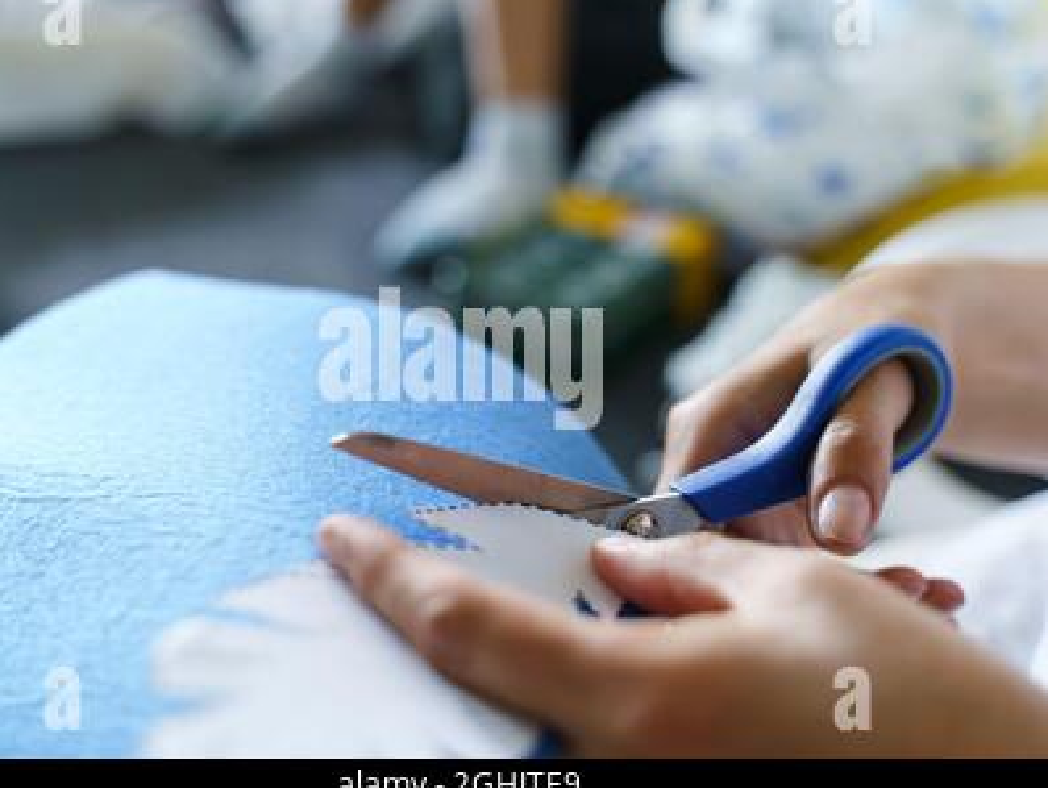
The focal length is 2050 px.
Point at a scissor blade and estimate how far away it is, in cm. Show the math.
Position in the image: (477, 475)
Edge pixels: (333, 441), (633, 499)
Apparent size = √((633 - 333)² + (499 - 441)²) = 306 px
True size ≈ 9.7 cm
Distance = focal length × true size / apparent size = 2050 × 9.7 / 306 = 65.0 cm
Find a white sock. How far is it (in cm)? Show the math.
Position in the image: (483, 183)
Edge pixels: (383, 262), (562, 117)
Apparent size = √((562 - 383)² + (262 - 117)²) = 230 px
True size ≈ 16.8 cm
Distance = focal length × true size / apparent size = 2050 × 16.8 / 230 = 149.7 cm
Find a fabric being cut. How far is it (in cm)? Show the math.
Position in the image: (356, 660)
Edge pixels: (146, 744), (593, 575)
Apparent size = √((593 - 146)² + (744 - 575)²) = 478 px
True size ≈ 13.5 cm
Distance = focal length × true size / apparent size = 2050 × 13.5 / 478 = 57.9 cm
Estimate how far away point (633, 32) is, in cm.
150.8
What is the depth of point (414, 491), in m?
0.65
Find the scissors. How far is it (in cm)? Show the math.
Position in the image: (712, 483)
Edge pixels: (338, 446), (949, 404)
Apparent size = √((949 - 338)² + (446 - 404)²) = 612 px
True size ≈ 20.2 cm
Distance = focal length × true size / apparent size = 2050 × 20.2 / 612 = 67.7 cm
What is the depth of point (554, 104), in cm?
154.3
